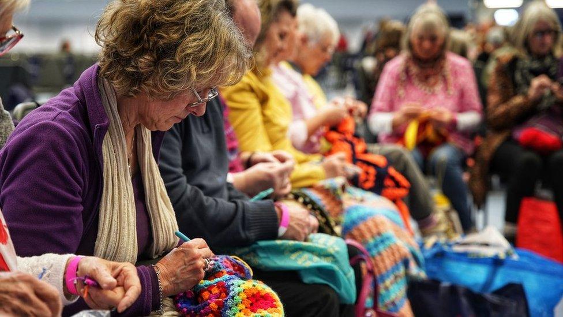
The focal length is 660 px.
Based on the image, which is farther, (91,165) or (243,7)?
(243,7)

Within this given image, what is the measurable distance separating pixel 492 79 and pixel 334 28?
3.67 ft

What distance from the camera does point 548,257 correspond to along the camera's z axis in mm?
3627

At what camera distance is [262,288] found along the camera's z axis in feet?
4.66

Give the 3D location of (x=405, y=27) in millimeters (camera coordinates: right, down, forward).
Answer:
(979, -1031, 5168)

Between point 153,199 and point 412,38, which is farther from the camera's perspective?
point 412,38

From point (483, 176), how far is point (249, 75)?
7.29ft

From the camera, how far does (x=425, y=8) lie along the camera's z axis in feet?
13.9

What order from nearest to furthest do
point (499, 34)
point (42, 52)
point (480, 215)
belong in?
point (480, 215) < point (499, 34) < point (42, 52)

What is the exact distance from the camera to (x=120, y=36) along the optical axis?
132cm

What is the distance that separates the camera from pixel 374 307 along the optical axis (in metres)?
2.22

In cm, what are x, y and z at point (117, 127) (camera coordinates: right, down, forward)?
(-33, -6, 134)

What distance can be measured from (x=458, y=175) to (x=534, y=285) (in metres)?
1.31

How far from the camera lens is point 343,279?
5.97 ft

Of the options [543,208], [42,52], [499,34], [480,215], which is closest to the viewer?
[543,208]

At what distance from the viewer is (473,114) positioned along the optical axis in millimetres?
4051

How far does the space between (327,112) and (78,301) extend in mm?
1961

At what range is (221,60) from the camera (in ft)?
4.50

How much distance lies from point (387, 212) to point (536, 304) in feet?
2.35

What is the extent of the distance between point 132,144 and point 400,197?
1870 mm

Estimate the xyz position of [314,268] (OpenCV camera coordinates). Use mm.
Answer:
(89, 300, 1798)

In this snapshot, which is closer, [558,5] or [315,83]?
[315,83]

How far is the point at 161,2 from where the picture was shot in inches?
52.1
